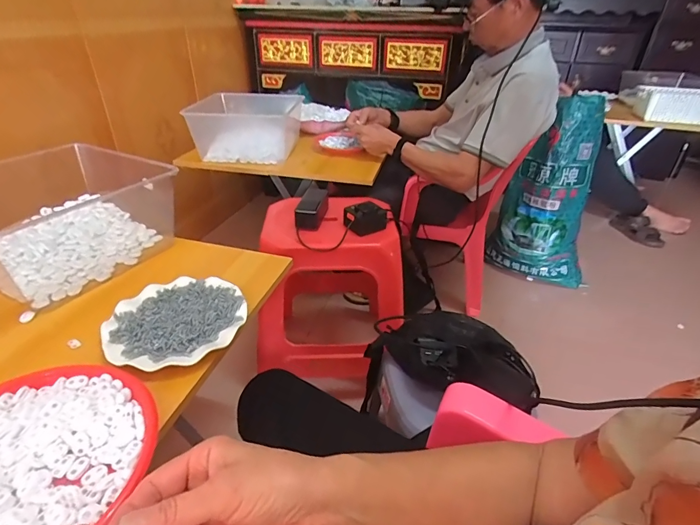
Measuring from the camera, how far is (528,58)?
37.56 inches

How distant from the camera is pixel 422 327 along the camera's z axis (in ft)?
2.493

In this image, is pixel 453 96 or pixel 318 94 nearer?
pixel 453 96

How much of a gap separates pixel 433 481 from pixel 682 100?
6.262 feet

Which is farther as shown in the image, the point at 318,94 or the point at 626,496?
the point at 318,94

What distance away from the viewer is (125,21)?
1105 mm

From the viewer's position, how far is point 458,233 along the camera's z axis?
121.6 centimetres

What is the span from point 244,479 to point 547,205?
1373 millimetres

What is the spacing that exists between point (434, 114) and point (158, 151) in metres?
0.950

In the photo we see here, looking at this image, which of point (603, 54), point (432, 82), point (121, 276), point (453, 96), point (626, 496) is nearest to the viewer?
point (626, 496)

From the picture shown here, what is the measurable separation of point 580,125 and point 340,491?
1351mm

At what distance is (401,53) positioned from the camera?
159.8 centimetres

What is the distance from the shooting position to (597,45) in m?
2.046

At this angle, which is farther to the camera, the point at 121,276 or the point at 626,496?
the point at 121,276

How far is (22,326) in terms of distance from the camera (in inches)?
22.23

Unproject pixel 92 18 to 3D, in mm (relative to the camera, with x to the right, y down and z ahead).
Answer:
(-669, -636, 1036)

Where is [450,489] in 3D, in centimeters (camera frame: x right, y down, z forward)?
(7.9, 17.8, 31.1)

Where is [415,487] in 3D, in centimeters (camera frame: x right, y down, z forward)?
(4.9, 16.8, 29.8)

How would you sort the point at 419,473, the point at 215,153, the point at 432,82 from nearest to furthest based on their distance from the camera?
the point at 419,473 < the point at 215,153 < the point at 432,82

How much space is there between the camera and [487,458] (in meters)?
0.334

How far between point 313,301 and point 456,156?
0.682 metres

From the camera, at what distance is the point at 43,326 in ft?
1.865

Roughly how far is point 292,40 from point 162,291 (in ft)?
4.620
